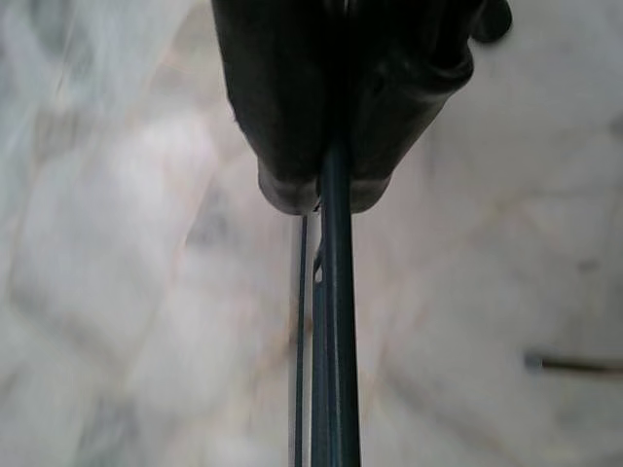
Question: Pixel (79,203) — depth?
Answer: The camera is 34.6 in from pixel (79,203).

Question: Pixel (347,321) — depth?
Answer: The camera is 2.4 in from pixel (347,321).

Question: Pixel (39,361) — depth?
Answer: The camera is 34.5 in from pixel (39,361).

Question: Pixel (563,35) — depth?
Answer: The camera is 36.3 in from pixel (563,35).

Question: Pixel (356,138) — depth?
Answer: The camera is 2.6 in from pixel (356,138).

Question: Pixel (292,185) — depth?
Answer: The camera is 3.1 in from pixel (292,185).

